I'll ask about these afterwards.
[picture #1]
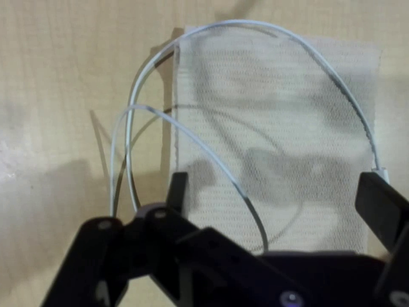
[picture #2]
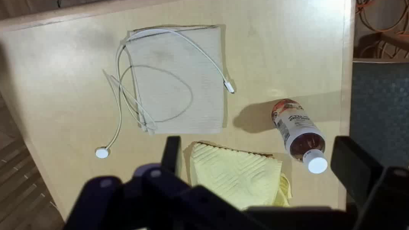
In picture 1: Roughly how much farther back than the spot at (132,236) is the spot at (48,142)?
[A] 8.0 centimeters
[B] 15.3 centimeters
B
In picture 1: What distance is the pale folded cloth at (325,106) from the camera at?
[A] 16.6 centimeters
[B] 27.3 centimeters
B
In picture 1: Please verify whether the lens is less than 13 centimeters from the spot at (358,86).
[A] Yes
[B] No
B
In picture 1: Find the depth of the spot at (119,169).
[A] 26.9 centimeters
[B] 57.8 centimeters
A
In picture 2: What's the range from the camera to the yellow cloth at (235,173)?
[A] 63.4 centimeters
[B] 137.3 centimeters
A
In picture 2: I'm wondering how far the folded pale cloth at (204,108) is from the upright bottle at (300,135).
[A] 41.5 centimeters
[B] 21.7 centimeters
B
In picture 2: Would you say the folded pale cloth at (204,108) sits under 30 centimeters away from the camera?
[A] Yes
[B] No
B
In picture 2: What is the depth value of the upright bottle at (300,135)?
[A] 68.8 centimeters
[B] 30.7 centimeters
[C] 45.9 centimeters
C
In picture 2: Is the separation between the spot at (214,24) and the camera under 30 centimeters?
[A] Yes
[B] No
B
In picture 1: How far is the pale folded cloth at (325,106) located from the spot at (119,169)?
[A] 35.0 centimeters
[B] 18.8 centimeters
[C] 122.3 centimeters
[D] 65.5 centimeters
B
